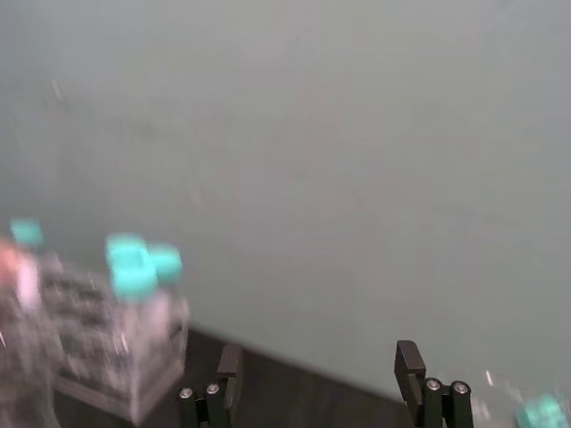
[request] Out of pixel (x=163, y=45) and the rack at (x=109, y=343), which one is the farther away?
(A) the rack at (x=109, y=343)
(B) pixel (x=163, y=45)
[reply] B
